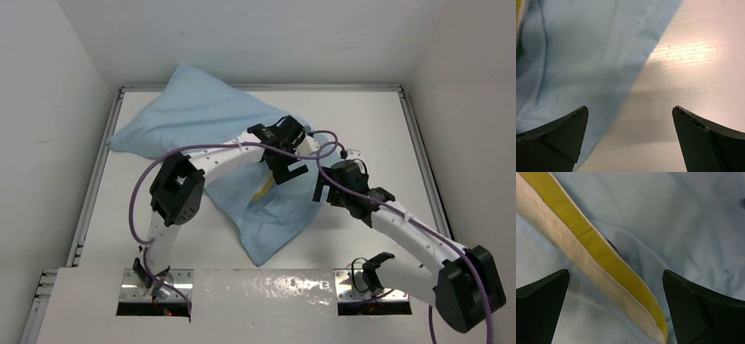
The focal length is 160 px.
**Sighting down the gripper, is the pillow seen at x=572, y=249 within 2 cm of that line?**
no

